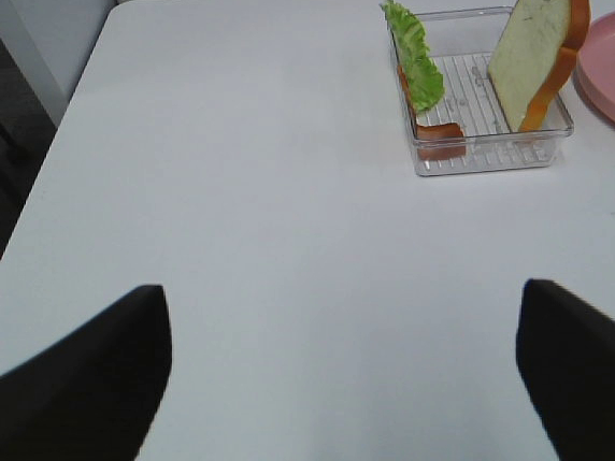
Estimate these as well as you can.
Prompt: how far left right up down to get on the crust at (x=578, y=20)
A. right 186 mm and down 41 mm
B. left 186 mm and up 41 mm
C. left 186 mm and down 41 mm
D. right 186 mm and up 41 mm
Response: D

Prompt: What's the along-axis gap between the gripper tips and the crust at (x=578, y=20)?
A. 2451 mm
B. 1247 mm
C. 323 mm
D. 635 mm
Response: C

